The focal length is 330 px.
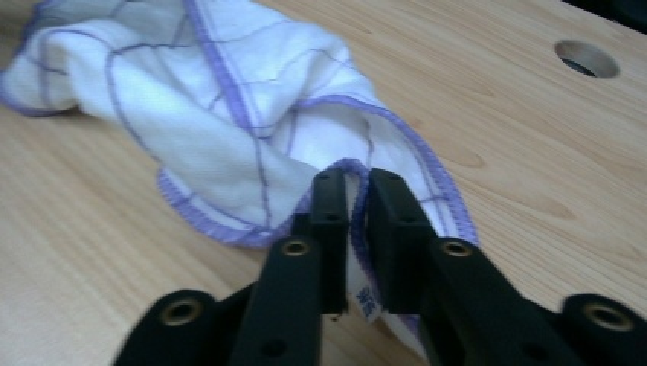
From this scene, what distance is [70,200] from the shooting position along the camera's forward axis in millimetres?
146

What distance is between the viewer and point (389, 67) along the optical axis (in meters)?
0.226

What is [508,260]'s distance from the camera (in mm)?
153

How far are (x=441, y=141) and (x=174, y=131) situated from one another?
141mm

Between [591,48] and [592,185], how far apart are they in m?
0.161

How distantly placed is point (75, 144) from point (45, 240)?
5.2 cm

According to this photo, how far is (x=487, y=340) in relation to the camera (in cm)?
4.8

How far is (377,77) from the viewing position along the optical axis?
21.8cm

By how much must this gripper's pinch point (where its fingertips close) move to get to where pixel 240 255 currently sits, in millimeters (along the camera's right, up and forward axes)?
(-42, -23, 21)

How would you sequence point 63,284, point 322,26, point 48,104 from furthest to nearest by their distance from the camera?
point 322,26 → point 48,104 → point 63,284

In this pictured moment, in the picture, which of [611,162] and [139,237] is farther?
[611,162]

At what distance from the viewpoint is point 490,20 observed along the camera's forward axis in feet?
0.913

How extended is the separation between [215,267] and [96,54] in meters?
0.109

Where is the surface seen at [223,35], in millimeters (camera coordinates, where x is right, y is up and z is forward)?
(-59, 87, 196)

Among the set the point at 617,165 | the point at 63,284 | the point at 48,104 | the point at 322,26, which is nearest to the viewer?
the point at 63,284

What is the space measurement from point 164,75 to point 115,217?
77mm

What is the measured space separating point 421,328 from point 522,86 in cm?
21.9

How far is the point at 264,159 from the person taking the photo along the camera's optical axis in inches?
5.39

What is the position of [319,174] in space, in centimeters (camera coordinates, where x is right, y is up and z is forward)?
(-0.1, 0.3, 10.4)

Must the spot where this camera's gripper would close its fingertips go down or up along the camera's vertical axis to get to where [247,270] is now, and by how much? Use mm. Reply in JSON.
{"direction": "down", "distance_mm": 29}

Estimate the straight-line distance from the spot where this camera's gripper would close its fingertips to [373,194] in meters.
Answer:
0.017

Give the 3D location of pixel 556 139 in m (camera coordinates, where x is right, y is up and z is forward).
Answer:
(0.144, 0.027, 0.203)

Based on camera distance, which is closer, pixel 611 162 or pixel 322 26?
pixel 611 162

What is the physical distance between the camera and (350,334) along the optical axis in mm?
126

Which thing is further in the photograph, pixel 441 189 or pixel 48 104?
pixel 48 104

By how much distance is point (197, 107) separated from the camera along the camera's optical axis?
137mm

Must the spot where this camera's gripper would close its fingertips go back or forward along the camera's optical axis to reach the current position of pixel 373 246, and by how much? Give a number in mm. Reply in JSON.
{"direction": "back", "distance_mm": 19}
